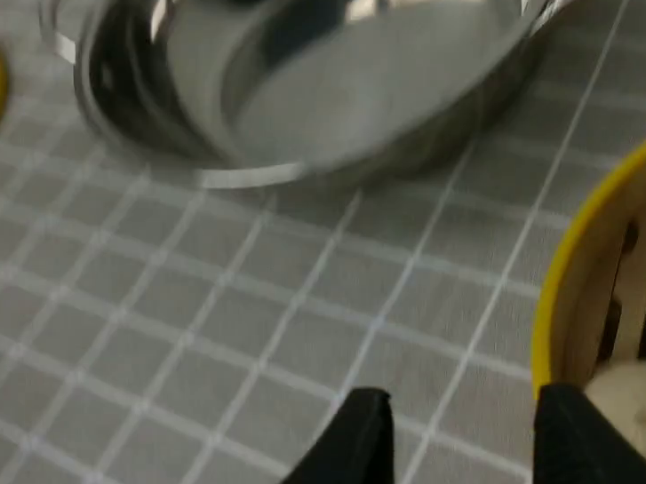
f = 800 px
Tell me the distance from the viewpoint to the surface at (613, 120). about 0.402 meters
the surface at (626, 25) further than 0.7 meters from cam no
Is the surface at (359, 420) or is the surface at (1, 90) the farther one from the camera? the surface at (1, 90)
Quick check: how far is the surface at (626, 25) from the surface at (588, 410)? about 0.388 meters
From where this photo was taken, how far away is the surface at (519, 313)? about 0.364 meters
